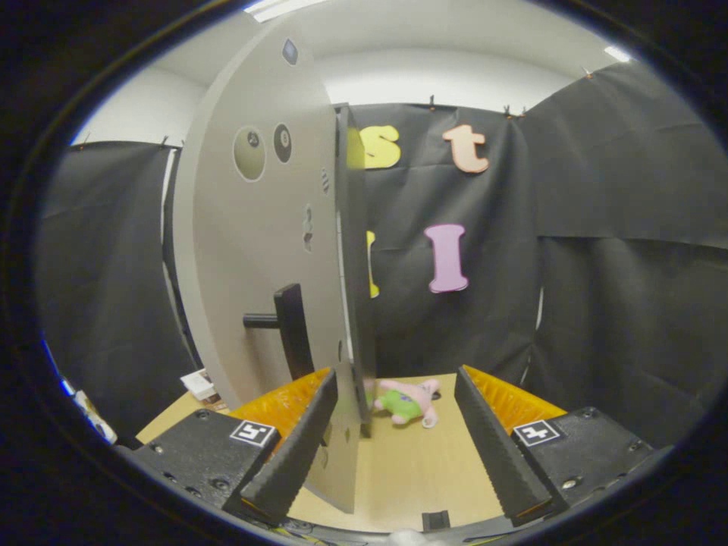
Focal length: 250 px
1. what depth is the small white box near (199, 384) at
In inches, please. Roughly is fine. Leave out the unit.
26
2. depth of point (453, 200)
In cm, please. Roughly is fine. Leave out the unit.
102
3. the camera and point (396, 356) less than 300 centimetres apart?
Yes.
